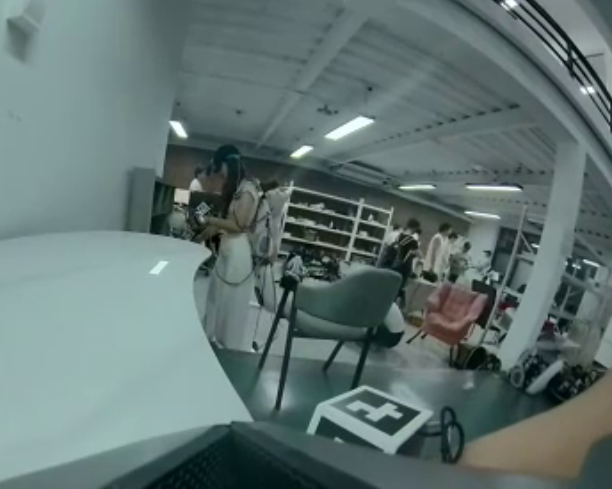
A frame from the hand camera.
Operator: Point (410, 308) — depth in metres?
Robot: It's roughly 4.19 meters from the lens.
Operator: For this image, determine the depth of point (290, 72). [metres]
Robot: Roughly 3.00 meters.
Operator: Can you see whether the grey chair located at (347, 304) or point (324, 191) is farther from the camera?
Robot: Point (324, 191) is the more distant one.
